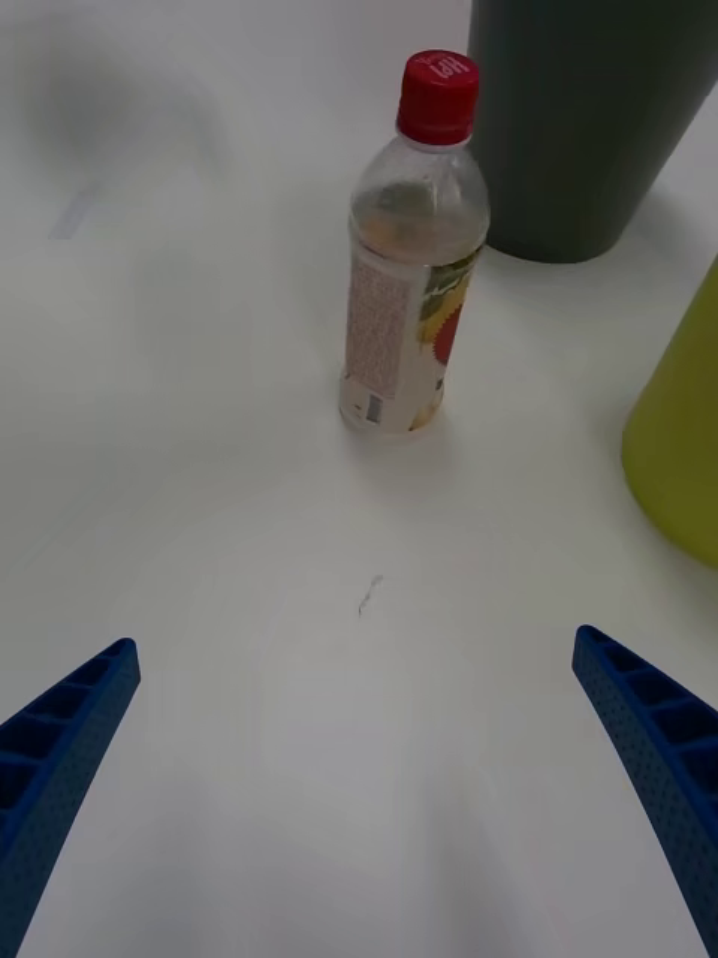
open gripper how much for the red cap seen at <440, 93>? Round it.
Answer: Roughly 3 centimeters.
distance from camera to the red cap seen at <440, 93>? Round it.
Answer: Looks like 22 centimeters.
